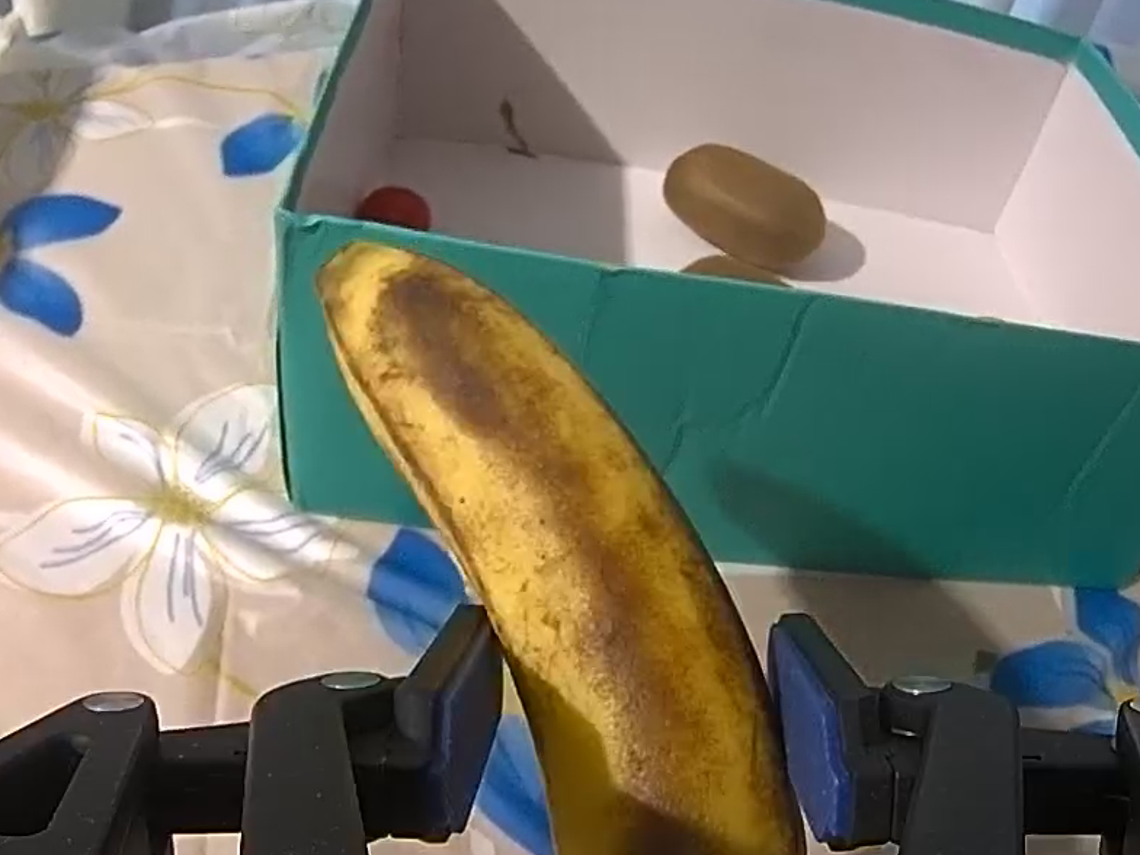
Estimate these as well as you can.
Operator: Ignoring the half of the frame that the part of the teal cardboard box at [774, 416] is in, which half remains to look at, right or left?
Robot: Left.
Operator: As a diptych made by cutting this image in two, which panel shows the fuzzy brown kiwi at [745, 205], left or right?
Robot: Right.
